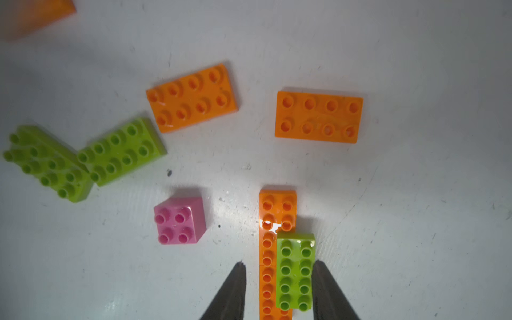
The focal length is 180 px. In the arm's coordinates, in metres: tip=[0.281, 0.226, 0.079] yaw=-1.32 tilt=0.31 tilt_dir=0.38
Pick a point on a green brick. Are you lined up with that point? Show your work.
Green brick: at (295, 271)
Going straight down, the gripper lands at: (268, 220)
Error right in the picture ≈ 0.022 m
Error up in the picture ≈ -0.039 m
Picture right, in the arm's axes = (cos(yaw), sin(yaw)) = (cos(-1.32), sin(-1.32)) = (0.248, -0.969)
Picture up, in the arm's axes = (-sin(yaw), cos(yaw)) = (0.969, 0.248)
Move = error right · picture right + error up · picture up = 0.022 · (0.248, -0.969) + (-0.039) · (0.969, 0.248) = (-0.032, -0.031) m
Goal = tip + move = (0.281, 0.226) + (-0.032, -0.031) = (0.249, 0.195) m
Distance to move = √((-0.032)² + (-0.031)²) = 0.045 m
Lined up (within 0.02 m)? 0.045 ≥ 0.02, so no
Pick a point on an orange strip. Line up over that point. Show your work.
Orange strip: at (267, 249)
Going straight down, the gripper lands at: (268, 220)
Error right in the picture ≈ -0.001 m
Error up in the picture ≈ -0.024 m
Picture right, in the arm's axes = (cos(yaw), sin(yaw)) = (cos(-1.32), sin(-1.32)) = (0.248, -0.969)
Picture up, in the arm's axes = (-sin(yaw), cos(yaw)) = (0.969, 0.248)
Move = error right · picture right + error up · picture up = -0.001 · (0.248, -0.969) + (-0.024) · (0.969, 0.248) = (-0.024, -0.005) m
Goal = tip + move = (0.281, 0.226) + (-0.024, -0.005) = (0.257, 0.221) m
Distance to move = √((-0.024)² + (-0.005)²) = 0.025 m
Lined up already (within 0.02 m)? 0.025 ≥ 0.02, so no
